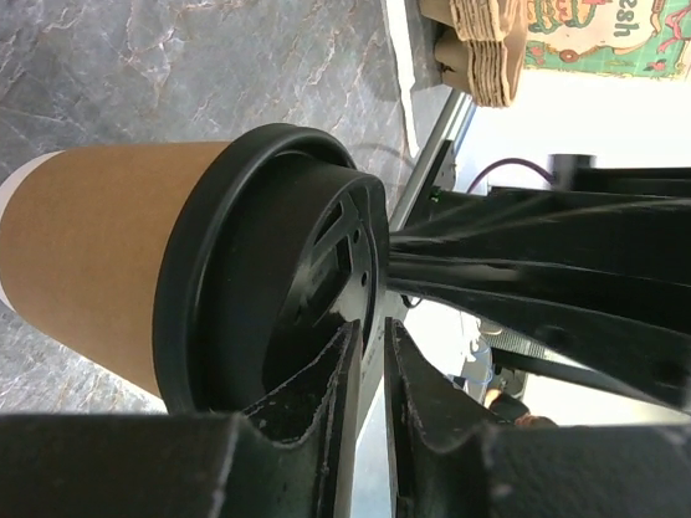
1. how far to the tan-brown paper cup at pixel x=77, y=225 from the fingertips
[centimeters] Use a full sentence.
The gap between the jaw tips and the tan-brown paper cup at pixel x=77, y=225 is about 8.2 cm.
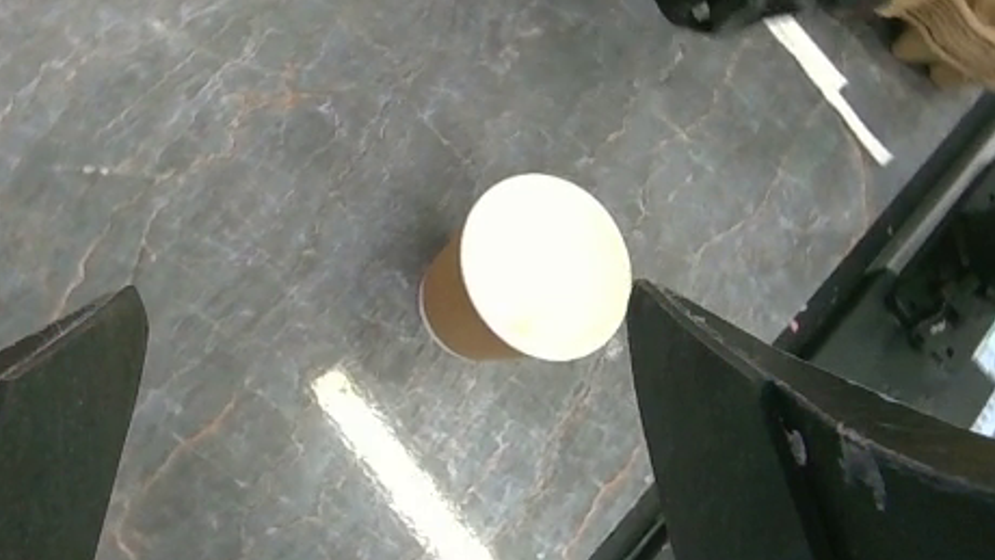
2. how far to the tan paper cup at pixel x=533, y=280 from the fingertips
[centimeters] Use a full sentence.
The gap between the jaw tips and the tan paper cup at pixel x=533, y=280 is about 24.9 cm.
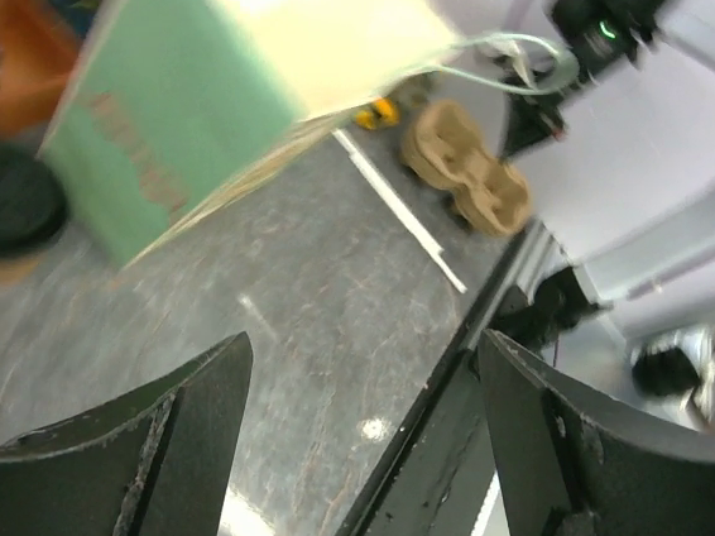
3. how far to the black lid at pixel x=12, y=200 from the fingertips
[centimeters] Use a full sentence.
The gap between the jaw tips and the black lid at pixel x=12, y=200 is about 27.2 cm.
